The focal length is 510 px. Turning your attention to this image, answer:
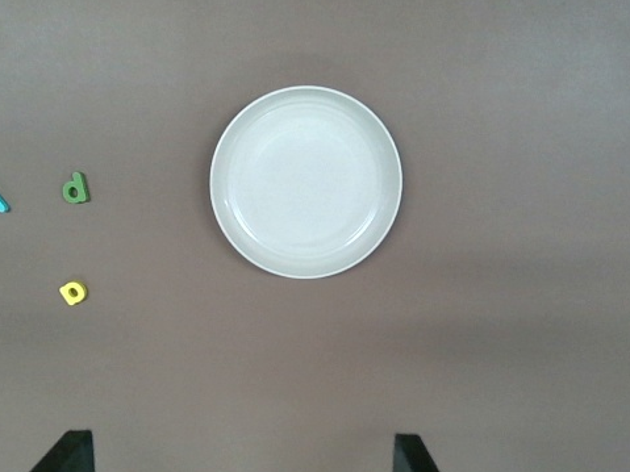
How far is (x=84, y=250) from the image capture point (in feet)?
1.82

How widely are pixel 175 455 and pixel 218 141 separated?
0.39 m

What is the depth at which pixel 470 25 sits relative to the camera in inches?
20.81

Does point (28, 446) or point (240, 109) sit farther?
point (28, 446)

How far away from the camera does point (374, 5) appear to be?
520mm

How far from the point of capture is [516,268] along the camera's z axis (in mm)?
582

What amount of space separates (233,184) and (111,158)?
136 mm

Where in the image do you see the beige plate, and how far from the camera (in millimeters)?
(307, 182), 547 millimeters

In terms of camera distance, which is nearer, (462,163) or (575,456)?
(462,163)

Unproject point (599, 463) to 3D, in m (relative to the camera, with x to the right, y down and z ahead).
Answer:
(0.352, 0.283, 0.637)

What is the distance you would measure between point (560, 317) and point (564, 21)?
31.6cm

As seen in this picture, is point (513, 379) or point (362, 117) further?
point (513, 379)

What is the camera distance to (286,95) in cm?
51.7

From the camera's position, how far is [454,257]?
22.67 inches

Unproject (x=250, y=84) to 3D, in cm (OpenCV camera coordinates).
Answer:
(-6.7, -15.6, 52.9)

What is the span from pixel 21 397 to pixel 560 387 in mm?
653

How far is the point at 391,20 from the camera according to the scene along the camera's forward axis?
1.718 feet

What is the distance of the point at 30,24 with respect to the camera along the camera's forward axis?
0.51 metres
